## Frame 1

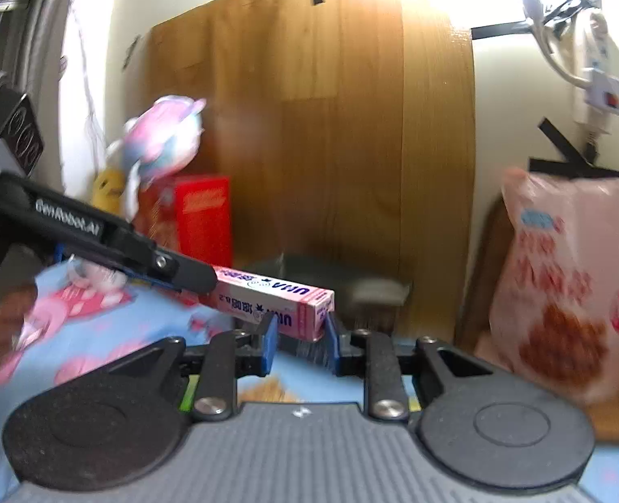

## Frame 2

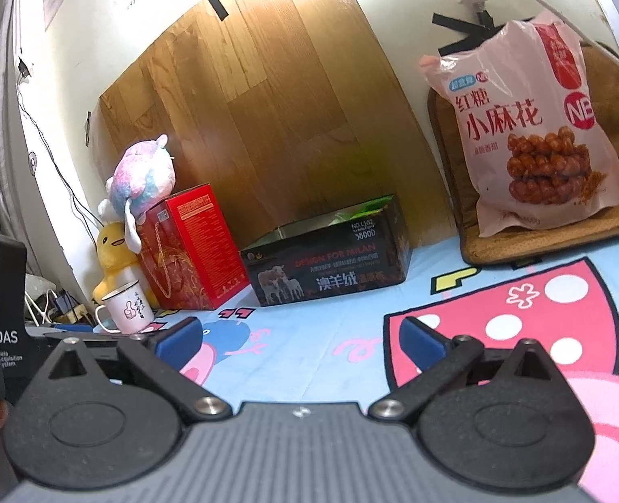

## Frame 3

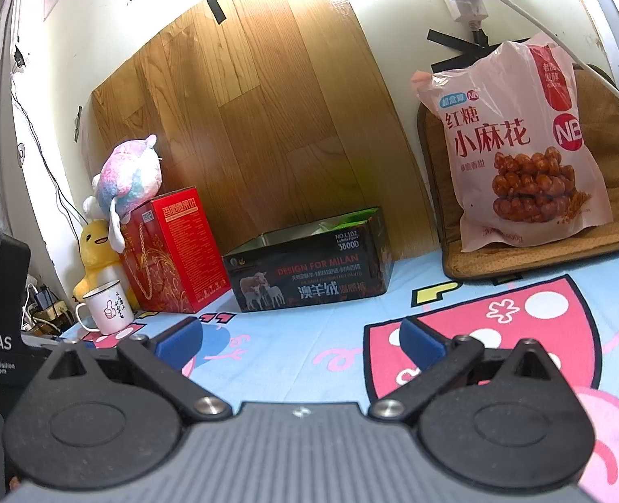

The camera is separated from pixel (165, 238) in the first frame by 15.7 inches.
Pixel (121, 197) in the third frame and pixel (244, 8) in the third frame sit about 15.4 inches from each other.
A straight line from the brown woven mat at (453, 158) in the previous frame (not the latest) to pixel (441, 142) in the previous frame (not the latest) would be 1.1 inches long.
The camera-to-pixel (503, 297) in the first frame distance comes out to 10.8 inches.
